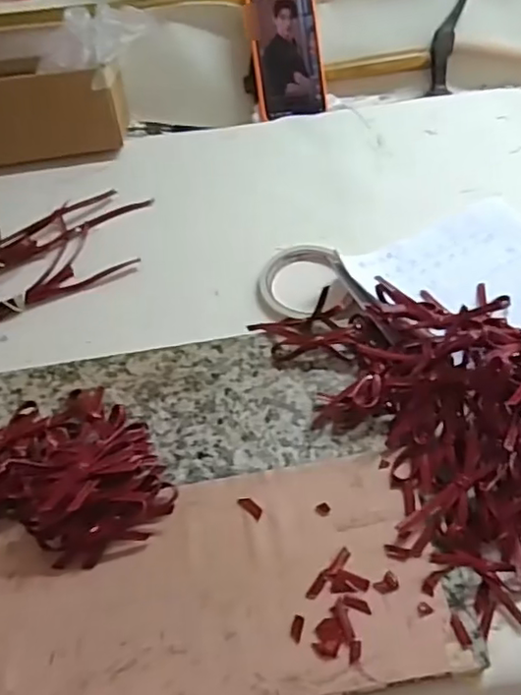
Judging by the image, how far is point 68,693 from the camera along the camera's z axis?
1.303ft

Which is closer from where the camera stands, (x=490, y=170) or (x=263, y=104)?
(x=490, y=170)

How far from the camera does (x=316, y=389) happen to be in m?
0.507

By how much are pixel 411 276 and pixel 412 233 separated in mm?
53

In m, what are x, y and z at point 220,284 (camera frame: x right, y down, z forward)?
(-0.038, -0.061, 0.600)

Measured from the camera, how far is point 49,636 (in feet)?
1.365

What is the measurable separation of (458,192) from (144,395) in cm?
38.8

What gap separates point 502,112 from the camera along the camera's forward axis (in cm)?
70.7

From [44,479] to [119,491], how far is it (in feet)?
0.171

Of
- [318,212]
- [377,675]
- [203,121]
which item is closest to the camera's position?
[377,675]

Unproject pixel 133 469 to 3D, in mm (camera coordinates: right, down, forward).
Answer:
(-89, 85, 440)

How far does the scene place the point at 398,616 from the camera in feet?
1.346

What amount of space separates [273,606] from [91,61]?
567 millimetres

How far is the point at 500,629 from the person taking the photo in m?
0.422

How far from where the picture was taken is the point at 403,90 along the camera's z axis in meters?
0.786

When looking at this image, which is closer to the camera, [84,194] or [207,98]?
[84,194]

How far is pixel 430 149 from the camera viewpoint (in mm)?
680

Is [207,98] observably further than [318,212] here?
Yes

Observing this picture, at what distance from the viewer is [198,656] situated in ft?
1.334

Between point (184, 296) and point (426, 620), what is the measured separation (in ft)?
1.134

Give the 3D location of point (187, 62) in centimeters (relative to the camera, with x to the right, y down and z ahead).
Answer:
(-9.1, -35.5, 76.6)

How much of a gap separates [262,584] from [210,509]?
2.53 inches

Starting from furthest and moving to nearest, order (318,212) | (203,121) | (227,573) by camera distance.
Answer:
(203,121) > (318,212) > (227,573)
